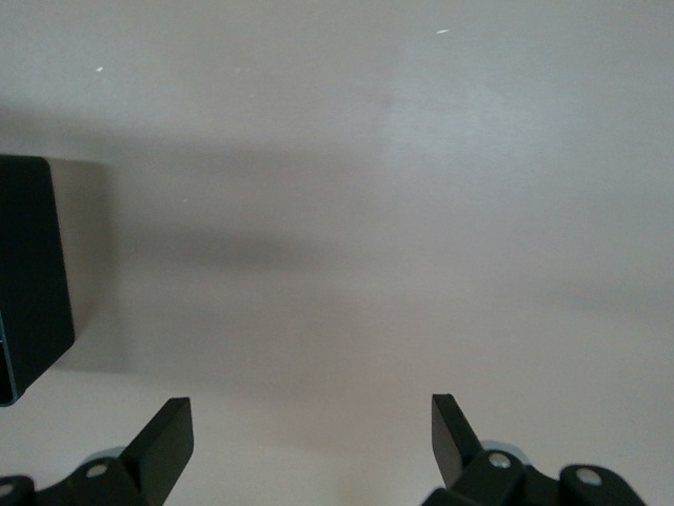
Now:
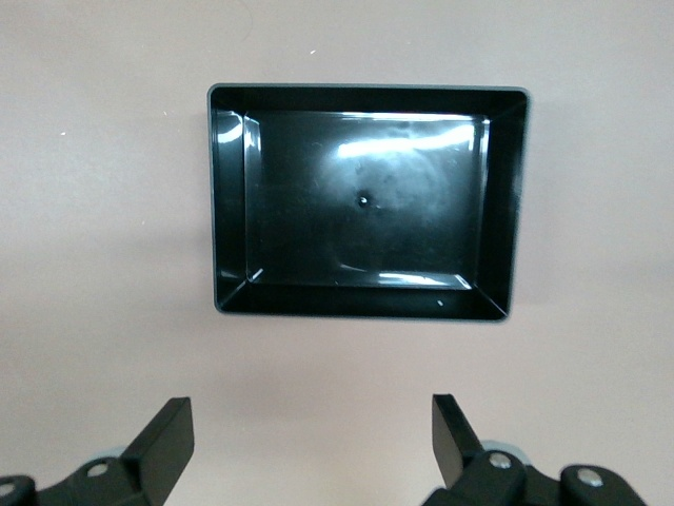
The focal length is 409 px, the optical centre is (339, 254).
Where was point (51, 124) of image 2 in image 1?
[86, 53]
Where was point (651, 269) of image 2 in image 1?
out of view
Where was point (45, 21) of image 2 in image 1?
out of view
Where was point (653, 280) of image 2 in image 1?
out of view
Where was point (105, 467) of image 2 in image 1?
on the gripper
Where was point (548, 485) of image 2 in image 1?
on the gripper
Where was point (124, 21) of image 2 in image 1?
out of view
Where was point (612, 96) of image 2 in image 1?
out of view
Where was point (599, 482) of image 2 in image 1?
on the gripper
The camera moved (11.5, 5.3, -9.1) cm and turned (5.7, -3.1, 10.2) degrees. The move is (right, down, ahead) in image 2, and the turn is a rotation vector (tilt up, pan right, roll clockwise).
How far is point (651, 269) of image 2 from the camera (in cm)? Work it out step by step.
Match in image 1: out of view, so can't triangulate
Depth ~ 51.0 cm
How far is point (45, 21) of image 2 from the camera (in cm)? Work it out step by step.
Match in image 1: out of view, so can't triangulate
Depth ~ 49.5 cm
